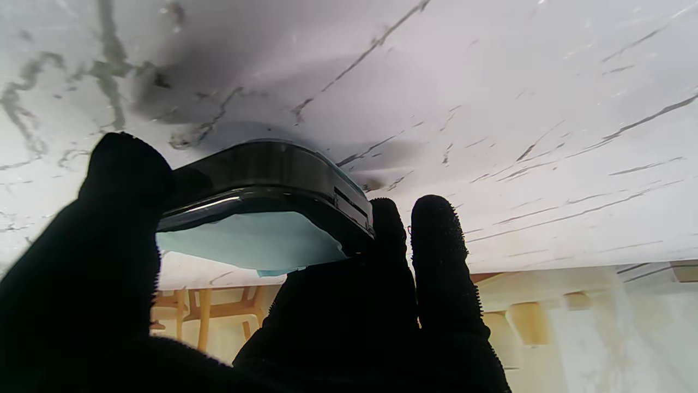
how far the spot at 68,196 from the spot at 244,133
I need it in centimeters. roughly 11.5 cm
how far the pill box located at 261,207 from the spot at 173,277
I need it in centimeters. roughly 35.1 cm
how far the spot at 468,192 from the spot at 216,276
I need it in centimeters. roughly 32.6 cm
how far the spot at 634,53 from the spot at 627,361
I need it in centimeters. roughly 47.6 cm
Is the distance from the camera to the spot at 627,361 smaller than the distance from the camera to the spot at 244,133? nope
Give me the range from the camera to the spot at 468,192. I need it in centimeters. roughly 15.8 cm
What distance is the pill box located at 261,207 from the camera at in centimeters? roughly 9.3 cm
